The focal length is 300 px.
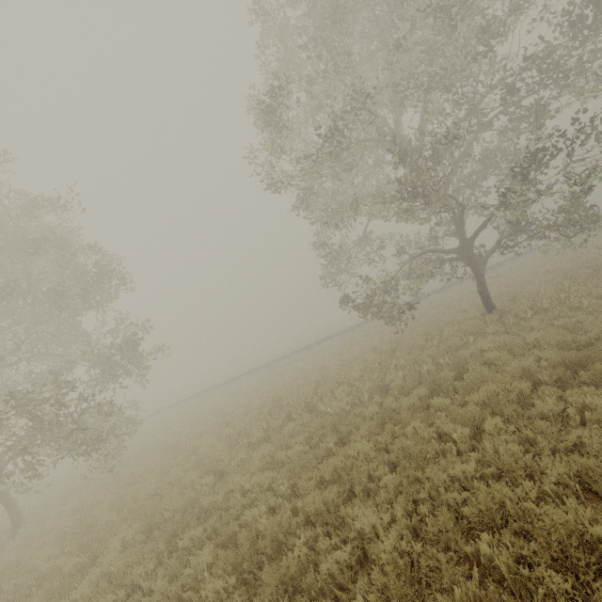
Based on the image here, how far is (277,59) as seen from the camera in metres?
13.4

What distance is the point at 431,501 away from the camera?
191 inches

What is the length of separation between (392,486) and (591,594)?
2904mm

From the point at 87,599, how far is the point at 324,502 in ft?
15.7

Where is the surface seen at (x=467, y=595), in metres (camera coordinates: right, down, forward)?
(1.80, 3.20, 3.27)

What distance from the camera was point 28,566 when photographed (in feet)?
28.1

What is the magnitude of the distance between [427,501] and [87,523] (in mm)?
10607

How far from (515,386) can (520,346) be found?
278cm

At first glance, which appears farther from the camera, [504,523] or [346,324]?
[346,324]

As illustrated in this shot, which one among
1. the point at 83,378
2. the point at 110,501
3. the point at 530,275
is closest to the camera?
the point at 110,501

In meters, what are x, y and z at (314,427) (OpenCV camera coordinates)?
(0.45, 4.20, 9.99)

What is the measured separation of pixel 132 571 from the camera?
5957 millimetres

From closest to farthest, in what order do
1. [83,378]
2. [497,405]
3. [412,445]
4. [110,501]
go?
[412,445] < [497,405] < [110,501] < [83,378]

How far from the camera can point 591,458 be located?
4.02 m

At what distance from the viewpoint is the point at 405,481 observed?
539cm

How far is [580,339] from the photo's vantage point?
805 cm

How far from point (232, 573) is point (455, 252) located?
46.4 ft

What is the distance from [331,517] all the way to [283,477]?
81.7 inches

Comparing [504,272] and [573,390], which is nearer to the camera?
[573,390]

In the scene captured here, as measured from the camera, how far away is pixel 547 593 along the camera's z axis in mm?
3033

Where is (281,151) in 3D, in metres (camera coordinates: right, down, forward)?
(-0.69, -5.32, 10.74)

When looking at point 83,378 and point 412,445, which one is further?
point 83,378
